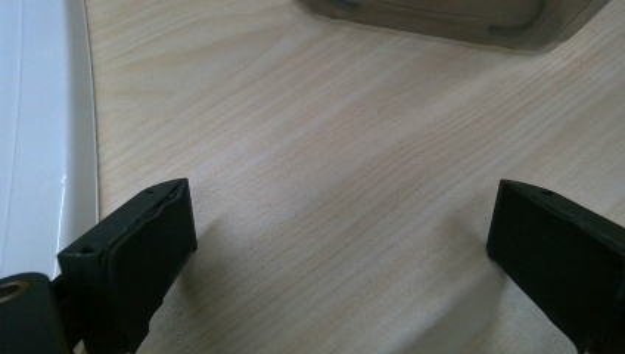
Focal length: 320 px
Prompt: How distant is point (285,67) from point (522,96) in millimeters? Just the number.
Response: 95

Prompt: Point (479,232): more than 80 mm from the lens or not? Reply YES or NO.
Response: YES.

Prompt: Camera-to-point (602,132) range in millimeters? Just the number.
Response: 116

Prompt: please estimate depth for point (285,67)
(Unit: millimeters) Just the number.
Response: 132

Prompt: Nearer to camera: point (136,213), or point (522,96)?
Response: point (136,213)

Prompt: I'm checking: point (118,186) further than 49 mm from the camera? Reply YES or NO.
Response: YES.

